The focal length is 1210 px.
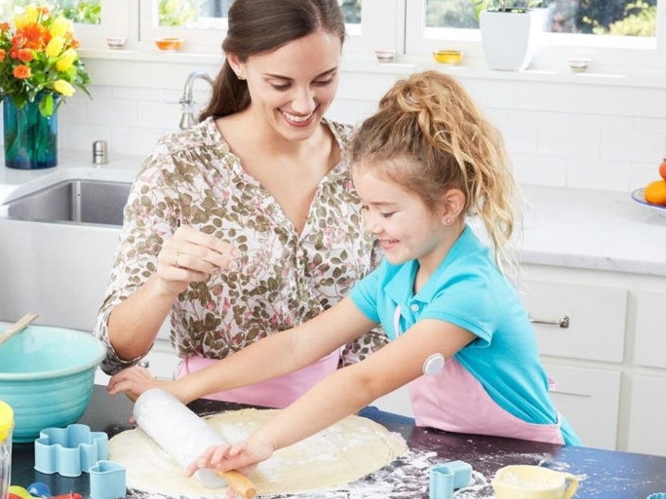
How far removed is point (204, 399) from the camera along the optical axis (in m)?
1.99

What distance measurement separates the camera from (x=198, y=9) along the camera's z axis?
3.83 meters

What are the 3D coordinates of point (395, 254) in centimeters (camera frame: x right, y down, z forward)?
(10, 1, 188)

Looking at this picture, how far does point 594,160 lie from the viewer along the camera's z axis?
3463 millimetres

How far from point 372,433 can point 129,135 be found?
225 cm

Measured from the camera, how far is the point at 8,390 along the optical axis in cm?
173

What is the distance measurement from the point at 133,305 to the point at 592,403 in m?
1.33

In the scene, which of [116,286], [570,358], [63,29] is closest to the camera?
[116,286]

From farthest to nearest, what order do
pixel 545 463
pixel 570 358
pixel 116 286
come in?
pixel 570 358 → pixel 116 286 → pixel 545 463

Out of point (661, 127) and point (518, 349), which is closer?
point (518, 349)

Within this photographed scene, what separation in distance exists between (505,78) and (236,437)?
6.16ft

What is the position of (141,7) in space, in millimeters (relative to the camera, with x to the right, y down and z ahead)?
(-606, -768, 3847)

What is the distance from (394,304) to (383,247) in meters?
0.15

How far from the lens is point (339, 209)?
2.35 m

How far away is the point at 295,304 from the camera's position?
2311 millimetres

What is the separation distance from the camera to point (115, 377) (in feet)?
6.47

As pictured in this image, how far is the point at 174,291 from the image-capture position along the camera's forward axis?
197 centimetres

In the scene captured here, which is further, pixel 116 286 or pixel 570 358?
pixel 570 358

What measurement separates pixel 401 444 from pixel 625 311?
120 centimetres

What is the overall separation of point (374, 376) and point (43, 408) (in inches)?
19.0

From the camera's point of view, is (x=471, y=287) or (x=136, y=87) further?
(x=136, y=87)

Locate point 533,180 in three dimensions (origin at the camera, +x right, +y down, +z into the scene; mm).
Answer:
(585, -200, 3523)

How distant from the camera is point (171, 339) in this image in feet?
7.71
